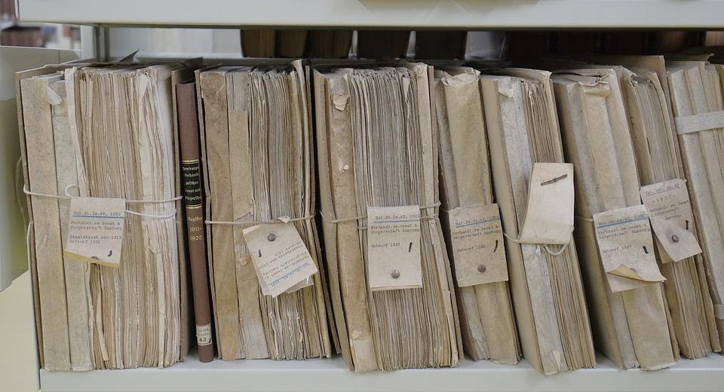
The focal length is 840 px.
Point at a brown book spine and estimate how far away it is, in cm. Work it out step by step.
Location: (194, 218)
Opposite edges: (187, 83), (205, 361)
Apparent size = sqrt((205 - 187)**2 + (361 - 83)**2) = 279 px
True size ~ 32.1 cm
Distance = focal length * true size / apparent size = 840 * 32.1 / 279 = 96.6 cm
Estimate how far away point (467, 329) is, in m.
0.99
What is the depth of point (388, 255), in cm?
93.8
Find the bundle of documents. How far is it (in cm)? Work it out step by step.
Location: (384, 217)
Opposite edges: (368, 68), (402, 366)
Apparent size = sqrt((402 - 368)**2 + (366 - 68)**2) = 300 px
True size ~ 34.0 cm
Distance = focal length * true size / apparent size = 840 * 34.0 / 300 = 95.2 cm
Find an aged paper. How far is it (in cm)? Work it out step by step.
Location: (627, 248)
Opposite edges: (616, 209), (637, 286)
Apparent size = sqrt((637 - 616)**2 + (286 - 209)**2) = 80 px
True size ~ 9.0 cm
Distance = focal length * true size / apparent size = 840 * 9.0 / 80 = 94.5 cm
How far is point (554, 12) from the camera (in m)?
0.92
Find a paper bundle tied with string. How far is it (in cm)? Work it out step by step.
Location: (614, 222)
Opposite edges: (582, 68), (643, 367)
Apparent size = sqrt((643 - 582)**2 + (367 - 68)**2) = 305 px
True size ~ 34.8 cm
Distance = focal length * true size / apparent size = 840 * 34.8 / 305 = 95.8 cm
